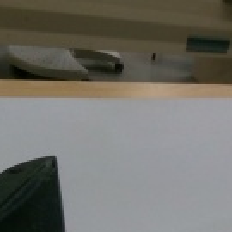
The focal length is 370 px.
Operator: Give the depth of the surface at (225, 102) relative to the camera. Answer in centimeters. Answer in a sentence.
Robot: The camera is separated from the surface at (225, 102) by 50.9 cm.
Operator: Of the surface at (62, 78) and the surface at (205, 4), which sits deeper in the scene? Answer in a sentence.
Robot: Depth comparison of the surface at (62, 78) and the surface at (205, 4): the farther is the surface at (62, 78).
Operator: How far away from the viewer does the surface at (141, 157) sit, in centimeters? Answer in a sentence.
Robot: The z-distance from the camera to the surface at (141, 157) is 36.3 cm.
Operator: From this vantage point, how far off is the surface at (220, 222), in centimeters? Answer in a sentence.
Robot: From the viewpoint of this photo, the surface at (220, 222) is 28.7 cm away.
